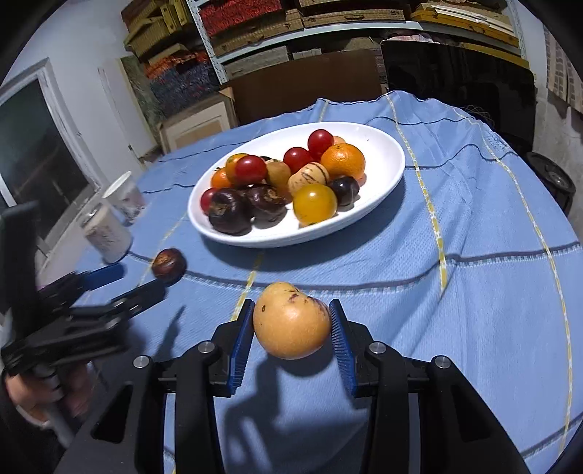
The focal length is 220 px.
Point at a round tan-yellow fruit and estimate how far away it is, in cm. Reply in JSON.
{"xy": [292, 321], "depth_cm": 9.8}
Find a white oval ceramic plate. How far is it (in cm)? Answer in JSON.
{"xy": [379, 146], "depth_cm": 24.9}
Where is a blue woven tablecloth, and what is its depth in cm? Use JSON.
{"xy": [474, 292], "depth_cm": 12.3}
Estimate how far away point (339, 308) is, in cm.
10.9
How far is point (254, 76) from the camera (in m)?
0.990
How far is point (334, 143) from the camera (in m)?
0.235
